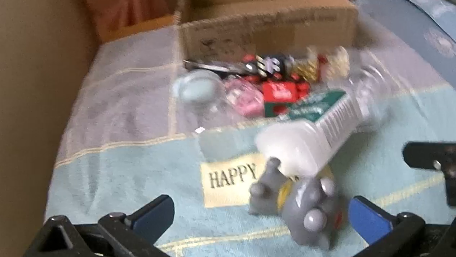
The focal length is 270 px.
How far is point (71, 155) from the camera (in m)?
0.265
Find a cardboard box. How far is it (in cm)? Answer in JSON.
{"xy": [226, 19], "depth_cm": 31.0}
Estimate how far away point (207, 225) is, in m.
0.215
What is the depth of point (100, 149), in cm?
26.9
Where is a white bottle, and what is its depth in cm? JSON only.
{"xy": [320, 123], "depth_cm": 20.7}
